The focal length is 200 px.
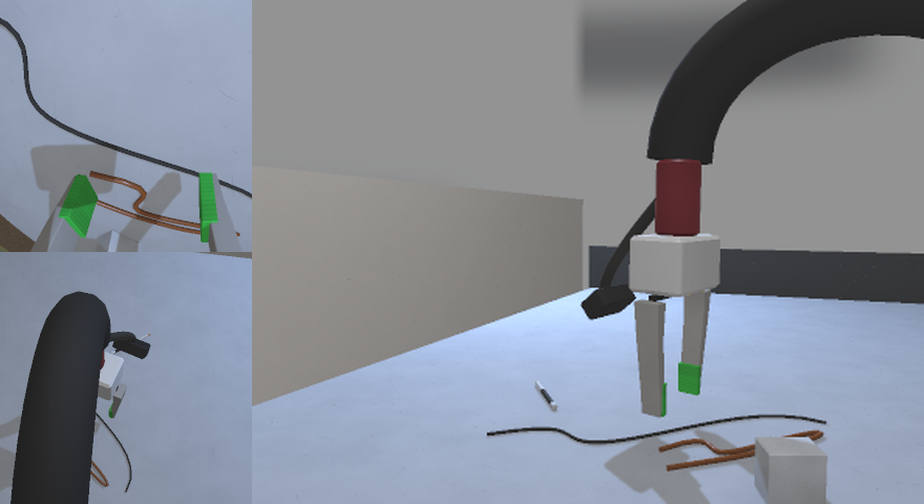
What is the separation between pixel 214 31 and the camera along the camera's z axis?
9.4cm

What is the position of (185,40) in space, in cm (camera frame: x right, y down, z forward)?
(2.9, -4.7, 10.0)

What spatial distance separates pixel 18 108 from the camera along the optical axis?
0.15m

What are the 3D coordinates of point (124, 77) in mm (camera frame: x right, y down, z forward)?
(-2, -29, 121)

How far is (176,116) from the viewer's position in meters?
0.13

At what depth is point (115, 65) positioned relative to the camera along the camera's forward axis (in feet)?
0.39

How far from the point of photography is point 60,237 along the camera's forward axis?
0.10 meters

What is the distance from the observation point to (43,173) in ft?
0.62

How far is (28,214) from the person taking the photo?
0.832 ft

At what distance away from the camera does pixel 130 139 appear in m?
0.14

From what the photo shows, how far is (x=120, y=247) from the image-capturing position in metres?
0.21
